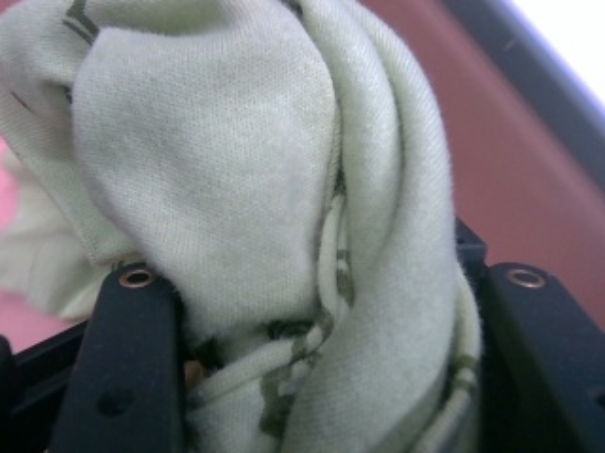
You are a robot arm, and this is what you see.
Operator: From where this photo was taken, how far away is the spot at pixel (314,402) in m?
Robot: 0.061
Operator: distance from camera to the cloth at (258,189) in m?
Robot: 0.072
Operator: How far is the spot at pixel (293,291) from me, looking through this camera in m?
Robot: 0.074
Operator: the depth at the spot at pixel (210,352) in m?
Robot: 0.077
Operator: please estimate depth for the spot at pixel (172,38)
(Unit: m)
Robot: 0.072
